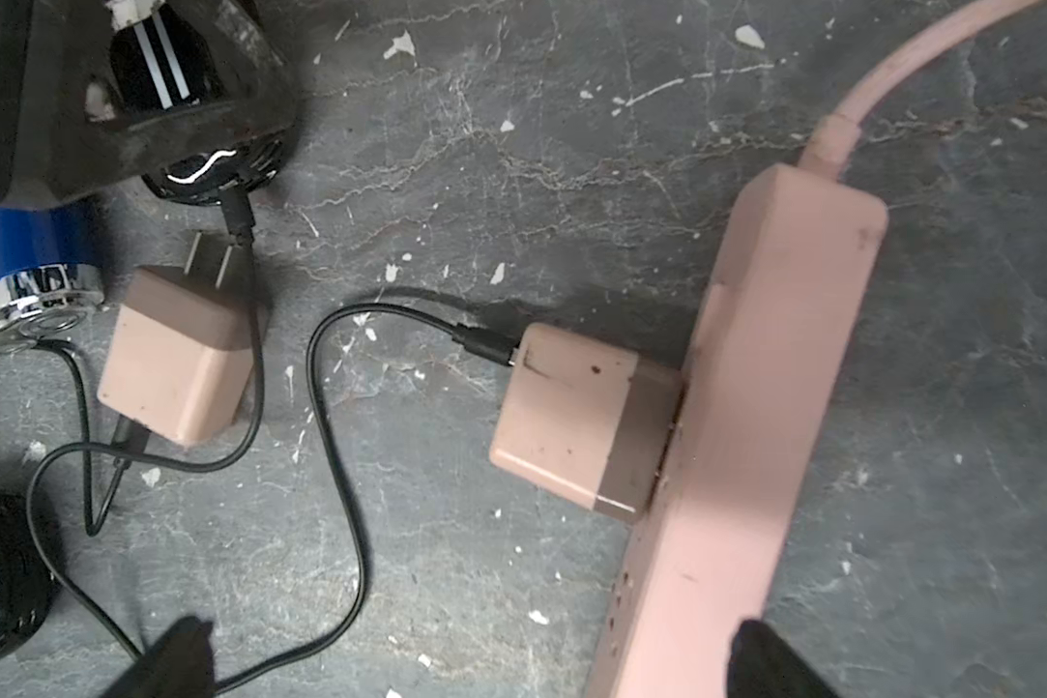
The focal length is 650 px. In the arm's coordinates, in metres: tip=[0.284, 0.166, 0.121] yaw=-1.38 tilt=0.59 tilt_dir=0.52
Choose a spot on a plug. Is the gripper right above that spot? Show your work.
Plug: at (593, 402)
Where the gripper would land: (550, 503)
Gap right in the picture ≈ 0.012 m
Gap up in the picture ≈ 0.026 m
Picture right, in the arm's axes = (cos(yaw), sin(yaw)) = (cos(-1.38), sin(-1.38)) = (0.190, -0.982)
Picture up, in the arm's axes = (-sin(yaw), cos(yaw)) = (0.982, 0.190)
Move = gap right × picture right + gap up × picture up = 0.012 × (0.190, -0.982) + 0.026 × (0.982, 0.190) = (0.028, -0.007) m
Target = tip + move = (0.284, 0.166) + (0.028, -0.007) = (0.312, 0.159) m
Distance to move = √(0.028² + (-0.007)²) = 0.029 m
Lined up (within 0.02 m)? 0.029 ≥ 0.02, so no
